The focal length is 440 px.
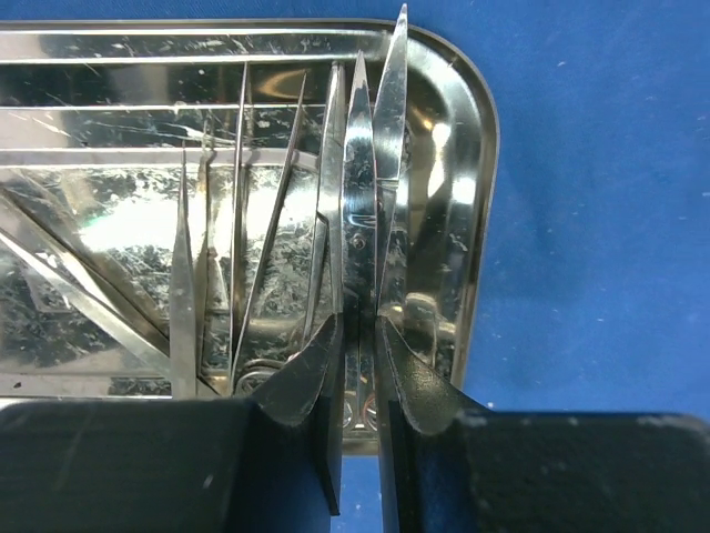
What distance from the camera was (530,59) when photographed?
0.116 m

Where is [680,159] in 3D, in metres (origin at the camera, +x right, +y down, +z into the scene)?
(0.095, -0.034, 0.129)

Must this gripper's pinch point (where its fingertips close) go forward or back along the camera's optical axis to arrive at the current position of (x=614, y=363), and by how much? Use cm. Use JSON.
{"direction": "forward", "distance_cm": 2.2}

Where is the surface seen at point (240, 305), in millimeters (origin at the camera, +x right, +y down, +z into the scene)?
(-45, 12, 159)

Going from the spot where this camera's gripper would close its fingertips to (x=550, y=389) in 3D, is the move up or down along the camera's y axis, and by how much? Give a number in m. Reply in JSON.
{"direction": "down", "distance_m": 0.030}

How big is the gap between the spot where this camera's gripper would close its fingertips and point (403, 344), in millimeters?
39

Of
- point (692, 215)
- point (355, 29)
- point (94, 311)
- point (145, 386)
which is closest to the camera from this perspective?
point (355, 29)

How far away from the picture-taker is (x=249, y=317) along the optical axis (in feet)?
0.530

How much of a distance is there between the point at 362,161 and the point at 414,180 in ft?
0.058

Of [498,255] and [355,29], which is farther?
[498,255]

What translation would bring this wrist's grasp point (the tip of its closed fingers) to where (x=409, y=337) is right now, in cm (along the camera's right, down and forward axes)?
(1.9, 0.6, 1.5)

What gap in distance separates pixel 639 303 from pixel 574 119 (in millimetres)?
75

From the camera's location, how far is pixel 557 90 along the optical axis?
120mm

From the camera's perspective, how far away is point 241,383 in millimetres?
178

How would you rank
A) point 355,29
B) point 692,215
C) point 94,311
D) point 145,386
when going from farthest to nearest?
1. point 145,386
2. point 94,311
3. point 692,215
4. point 355,29

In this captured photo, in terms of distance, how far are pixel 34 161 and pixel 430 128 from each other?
0.121 m

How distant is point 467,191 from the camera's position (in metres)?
0.133

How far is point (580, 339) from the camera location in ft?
0.543

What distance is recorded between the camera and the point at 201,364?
0.173 metres

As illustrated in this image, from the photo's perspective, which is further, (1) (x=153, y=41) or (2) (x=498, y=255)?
(2) (x=498, y=255)

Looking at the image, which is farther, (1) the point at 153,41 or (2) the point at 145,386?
(2) the point at 145,386

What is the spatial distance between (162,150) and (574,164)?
0.408ft

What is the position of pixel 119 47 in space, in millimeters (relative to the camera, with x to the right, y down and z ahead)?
(-65, -60, 115)

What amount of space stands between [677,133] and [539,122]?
41mm

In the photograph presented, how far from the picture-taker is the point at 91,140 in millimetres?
130

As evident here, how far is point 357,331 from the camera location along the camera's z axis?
15.3 centimetres

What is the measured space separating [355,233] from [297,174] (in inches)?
1.00
